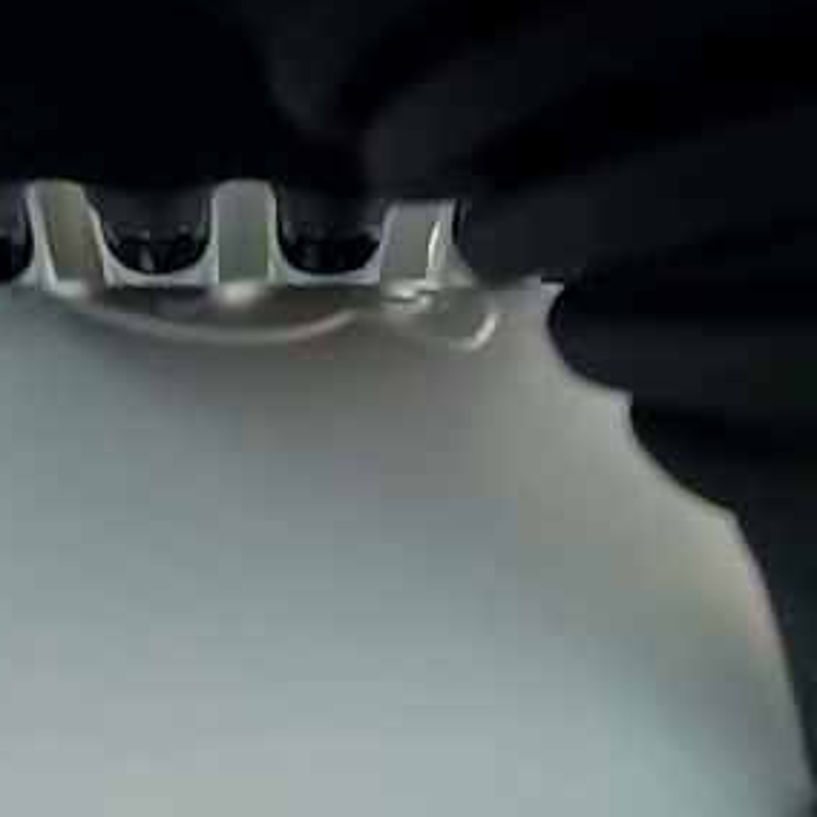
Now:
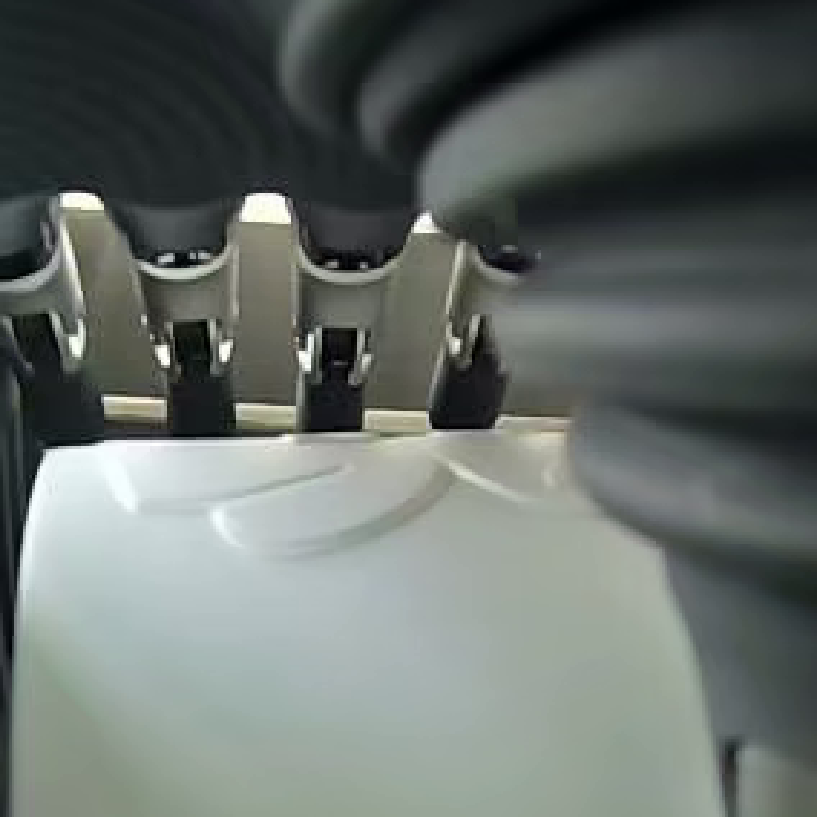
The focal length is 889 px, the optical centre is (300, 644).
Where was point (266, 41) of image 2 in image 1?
on the gripper
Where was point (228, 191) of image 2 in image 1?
on the gripper
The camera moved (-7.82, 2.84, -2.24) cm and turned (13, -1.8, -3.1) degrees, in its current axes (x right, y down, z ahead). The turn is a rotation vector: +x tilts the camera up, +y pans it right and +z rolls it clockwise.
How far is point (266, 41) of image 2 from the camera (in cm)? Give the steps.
Same point in image 1: it moves with the camera, so can't triangulate
Estimated depth ≈ 6.1 cm
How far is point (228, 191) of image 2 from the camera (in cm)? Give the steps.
Same point in image 1: it moves with the camera, so can't triangulate
Estimated depth ≈ 8.3 cm
